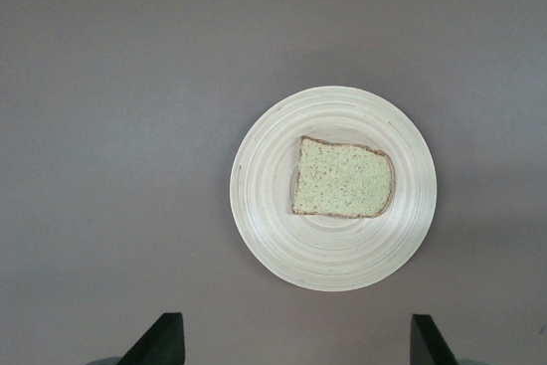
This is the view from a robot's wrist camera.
how far to the bread at x=342, y=177 from gripper tips in each direction
No need to be exact.

right: 41 mm, up: 47 mm, forward: 413 mm

Tell me how far into the scene the plate at x=269, y=236 sits, measured from the camera. No need to be exact.

roughly 586 mm

how much do we shift the wrist sideways to center the fingers on the plate at x=269, y=236
No need to be exact.

left: 70 mm

